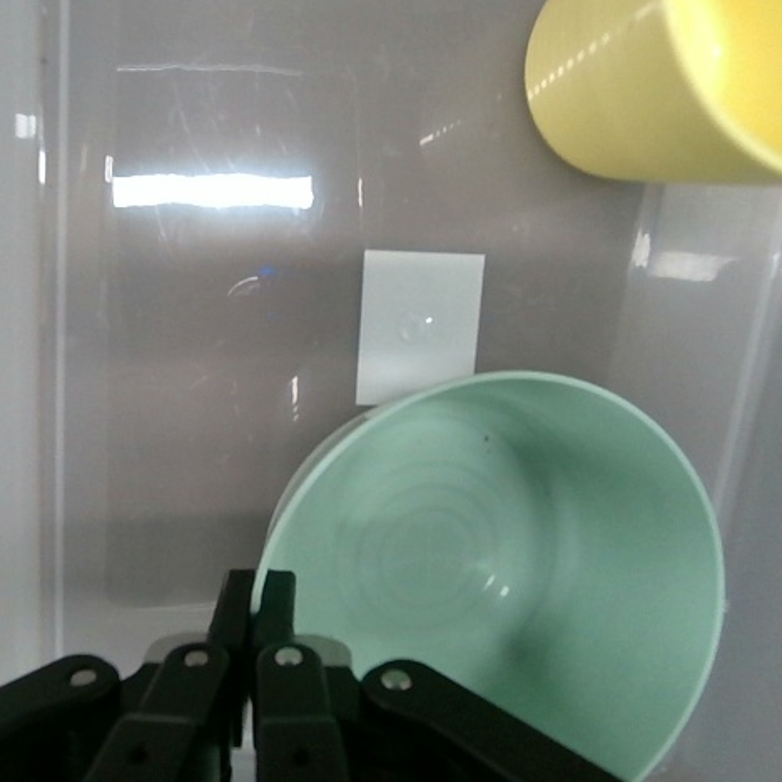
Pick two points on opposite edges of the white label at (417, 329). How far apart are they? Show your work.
Actual size ≈ 3.5 cm
Edge pixels: (360, 326), (477, 333)
Apparent size = √((477 - 360)² + (333 - 326)²) = 117 px
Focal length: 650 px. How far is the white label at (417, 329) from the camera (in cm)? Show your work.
Depth = focal length × actual size / apparent size = 650 × 3.5 / 117 = 19.4 cm
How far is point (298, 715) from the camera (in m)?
0.095
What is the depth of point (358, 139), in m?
0.182
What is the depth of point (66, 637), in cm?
20.6
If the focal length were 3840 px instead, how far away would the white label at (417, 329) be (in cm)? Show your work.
Depth = focal length × actual size / apparent size = 3840 × 3.5 / 117 = 114.9 cm
